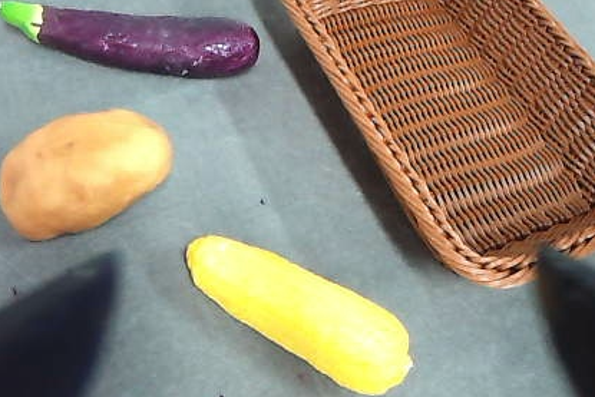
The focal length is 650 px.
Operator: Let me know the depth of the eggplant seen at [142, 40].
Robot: 44.1 centimeters, roughly.
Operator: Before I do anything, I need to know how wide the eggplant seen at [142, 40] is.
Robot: Just about 3.8 centimeters.
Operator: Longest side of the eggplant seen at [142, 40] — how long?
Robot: I make the eggplant seen at [142, 40] about 15.6 centimeters.
